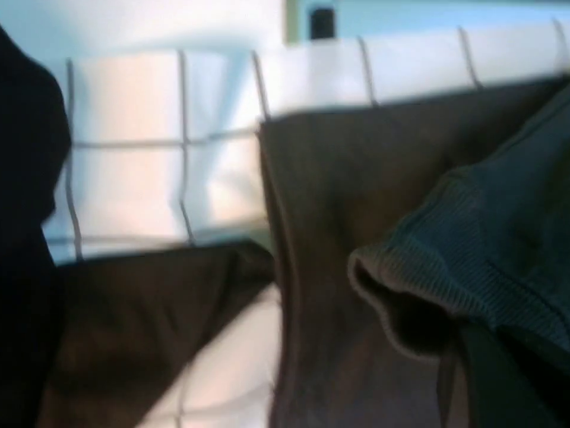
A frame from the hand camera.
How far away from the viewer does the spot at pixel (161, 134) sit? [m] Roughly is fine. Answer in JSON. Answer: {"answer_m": 0.20}
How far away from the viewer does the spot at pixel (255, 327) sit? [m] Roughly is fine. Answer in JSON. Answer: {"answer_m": 0.20}
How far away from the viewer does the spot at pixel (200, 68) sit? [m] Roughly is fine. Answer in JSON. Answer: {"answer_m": 0.21}
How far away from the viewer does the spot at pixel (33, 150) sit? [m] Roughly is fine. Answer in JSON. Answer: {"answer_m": 0.19}
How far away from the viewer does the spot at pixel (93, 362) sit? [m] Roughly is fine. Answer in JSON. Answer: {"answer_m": 0.20}
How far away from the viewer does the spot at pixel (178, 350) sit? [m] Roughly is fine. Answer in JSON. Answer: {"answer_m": 0.20}
